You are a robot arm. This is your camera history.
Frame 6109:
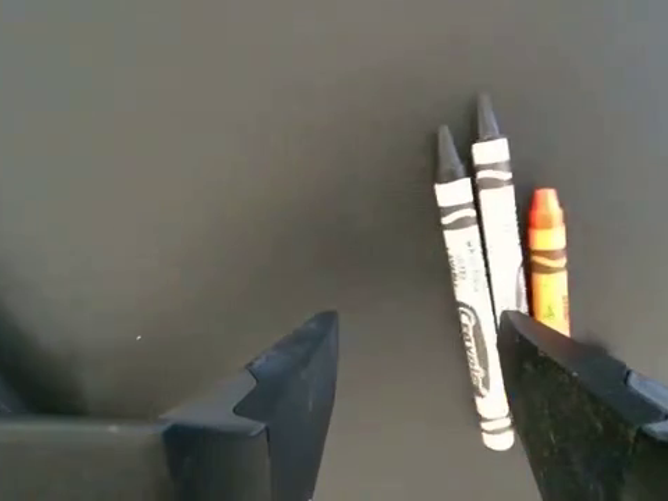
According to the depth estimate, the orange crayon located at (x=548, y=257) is 11.3 cm from the camera.
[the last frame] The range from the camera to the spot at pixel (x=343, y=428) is 14.1 cm.
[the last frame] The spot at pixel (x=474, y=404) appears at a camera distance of 13.3 cm.
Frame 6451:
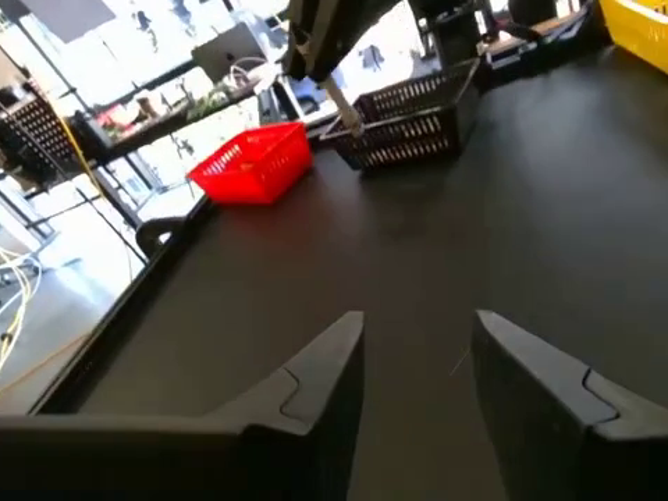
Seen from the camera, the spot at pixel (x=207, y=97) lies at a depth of 206.5 cm.
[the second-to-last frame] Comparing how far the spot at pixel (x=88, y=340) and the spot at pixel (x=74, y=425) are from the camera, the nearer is the spot at pixel (x=74, y=425).
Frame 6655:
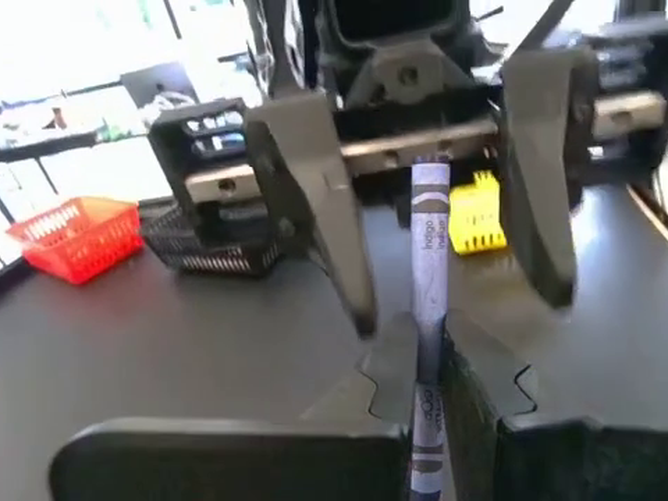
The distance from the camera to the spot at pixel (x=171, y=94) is 222.6 cm.
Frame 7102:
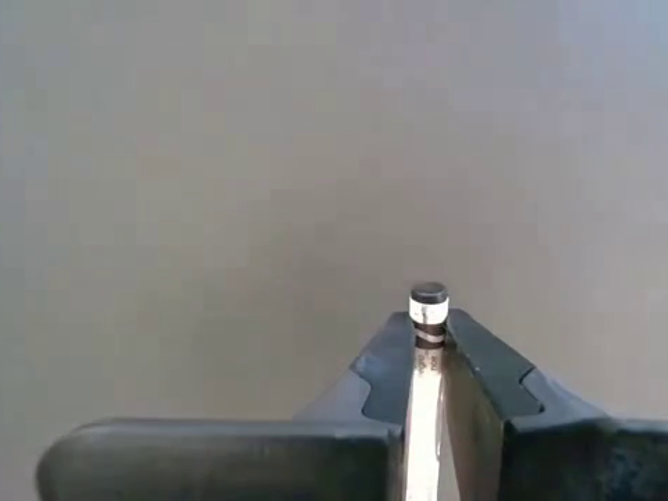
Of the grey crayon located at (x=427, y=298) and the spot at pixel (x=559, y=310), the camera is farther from the spot at pixel (x=559, y=310).
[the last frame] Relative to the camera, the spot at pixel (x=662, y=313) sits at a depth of 18.3 cm.
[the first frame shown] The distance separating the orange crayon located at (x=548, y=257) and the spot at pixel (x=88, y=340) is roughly 13.6 cm.
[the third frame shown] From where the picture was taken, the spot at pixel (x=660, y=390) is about 23.8 cm away.
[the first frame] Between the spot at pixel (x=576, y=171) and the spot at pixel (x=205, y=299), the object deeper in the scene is the spot at pixel (x=205, y=299).
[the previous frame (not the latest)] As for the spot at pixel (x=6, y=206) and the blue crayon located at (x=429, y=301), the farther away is the spot at pixel (x=6, y=206).
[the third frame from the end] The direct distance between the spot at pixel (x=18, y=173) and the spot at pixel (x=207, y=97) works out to 112.9 cm.
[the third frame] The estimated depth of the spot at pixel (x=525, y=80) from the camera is 12.4 cm.
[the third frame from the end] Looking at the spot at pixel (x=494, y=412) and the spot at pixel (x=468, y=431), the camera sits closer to the spot at pixel (x=494, y=412).
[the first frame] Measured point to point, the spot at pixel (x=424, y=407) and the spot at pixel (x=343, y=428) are 2.7 cm apart.
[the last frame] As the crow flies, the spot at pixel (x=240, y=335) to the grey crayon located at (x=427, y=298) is 9.0 cm.
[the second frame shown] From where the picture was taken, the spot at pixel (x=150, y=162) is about 370.3 cm away.
